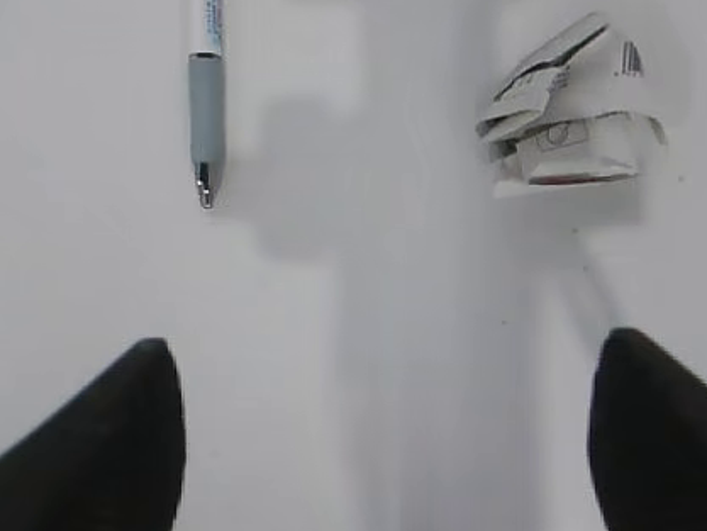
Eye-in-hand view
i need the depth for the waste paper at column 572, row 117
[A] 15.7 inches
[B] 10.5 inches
B
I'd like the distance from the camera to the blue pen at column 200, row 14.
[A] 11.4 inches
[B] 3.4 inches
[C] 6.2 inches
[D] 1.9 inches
A
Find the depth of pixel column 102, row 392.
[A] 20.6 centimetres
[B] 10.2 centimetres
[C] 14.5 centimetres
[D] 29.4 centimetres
B
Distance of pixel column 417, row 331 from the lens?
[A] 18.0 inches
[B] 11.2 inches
B
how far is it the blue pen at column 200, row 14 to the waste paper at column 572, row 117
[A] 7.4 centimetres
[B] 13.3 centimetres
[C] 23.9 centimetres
B
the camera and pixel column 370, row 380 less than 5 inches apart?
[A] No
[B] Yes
A
